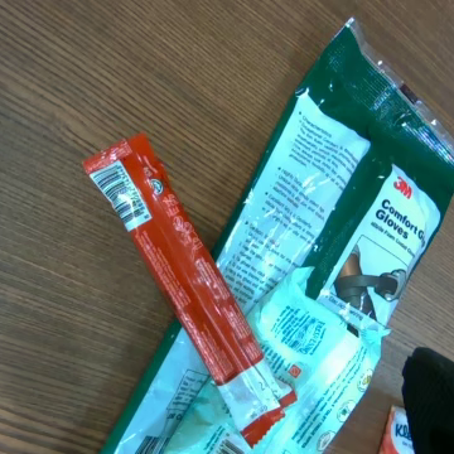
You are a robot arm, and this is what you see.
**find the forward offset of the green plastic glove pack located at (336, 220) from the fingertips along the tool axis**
Projected onto the approach axis, the distance from the fingertips to the green plastic glove pack located at (336, 220) comes to 5.4 inches.

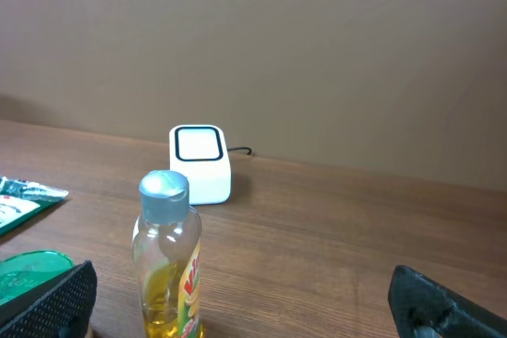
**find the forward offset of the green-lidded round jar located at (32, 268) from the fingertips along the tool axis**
Projected onto the approach axis, the distance from the fingertips to the green-lidded round jar located at (32, 268) comes to 3.9 inches.

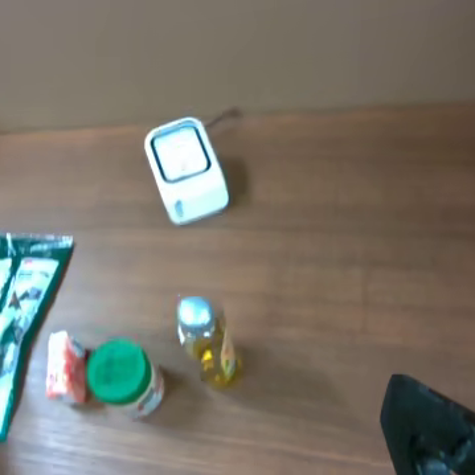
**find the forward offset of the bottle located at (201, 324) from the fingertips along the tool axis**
Projected onto the approach axis, the distance from the fingertips to the bottle located at (201, 324) comes to 9.4 inches.

